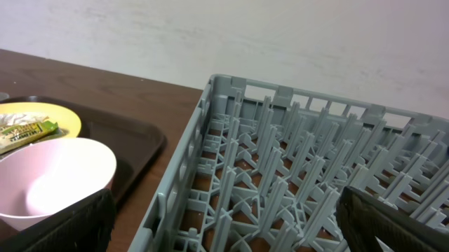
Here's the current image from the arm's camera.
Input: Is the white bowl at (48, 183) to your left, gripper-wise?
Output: yes
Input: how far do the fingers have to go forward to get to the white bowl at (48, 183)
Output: 14.5 cm
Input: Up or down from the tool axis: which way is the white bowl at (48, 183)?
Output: down
